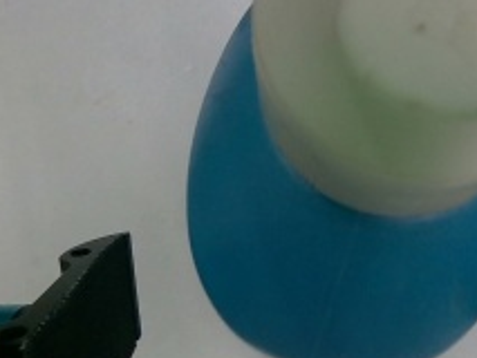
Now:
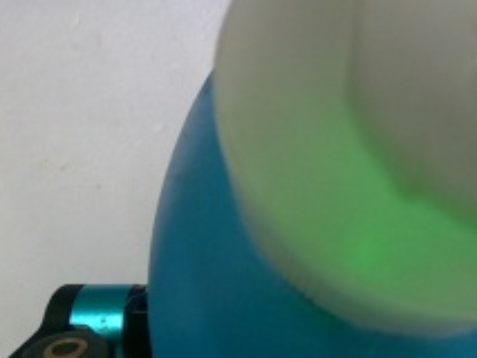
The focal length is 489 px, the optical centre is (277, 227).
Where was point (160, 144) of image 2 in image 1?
[189, 84]
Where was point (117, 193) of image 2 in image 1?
[147, 129]
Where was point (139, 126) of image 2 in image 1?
[170, 66]
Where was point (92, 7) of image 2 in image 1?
out of view
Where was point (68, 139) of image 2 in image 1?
[102, 75]
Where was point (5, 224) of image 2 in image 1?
[43, 152]
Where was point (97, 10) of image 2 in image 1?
out of view
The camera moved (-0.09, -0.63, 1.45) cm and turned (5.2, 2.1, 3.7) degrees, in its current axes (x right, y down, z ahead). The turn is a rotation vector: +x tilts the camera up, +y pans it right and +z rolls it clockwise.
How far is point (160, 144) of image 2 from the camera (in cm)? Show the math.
Match in image 1: (189, 84)
Lens distortion: small
Corrected for the turn = (189, 84) rotated by (-5.2, -2.1, -3.7) degrees = (165, 137)
Parallax in y = 137 − 144 = -7 px, too small to triangulate
Depth by eye ≈ 23.8 cm
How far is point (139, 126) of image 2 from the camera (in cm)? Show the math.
Match in image 1: (170, 66)
Lens distortion: small
Corrected for the turn = (170, 66) rotated by (-5.2, -2.1, -3.7) degrees = (145, 120)
Parallax in x = 145 − 139 = 6 px, too small to triangulate
Depth by eye ≈ 24.1 cm
